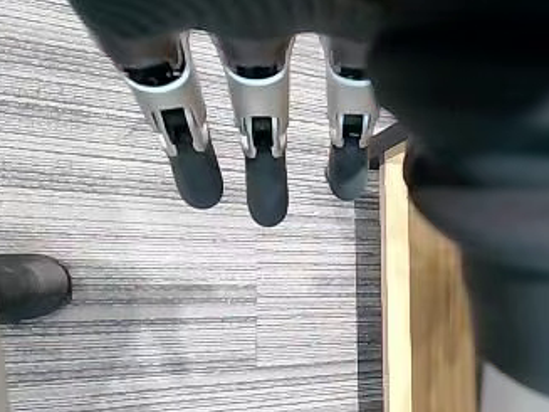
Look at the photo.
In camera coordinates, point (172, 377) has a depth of 0.550 meters.
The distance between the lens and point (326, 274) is 0.642 meters.
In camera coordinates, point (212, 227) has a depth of 0.594 meters.
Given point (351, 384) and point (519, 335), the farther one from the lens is point (351, 384).
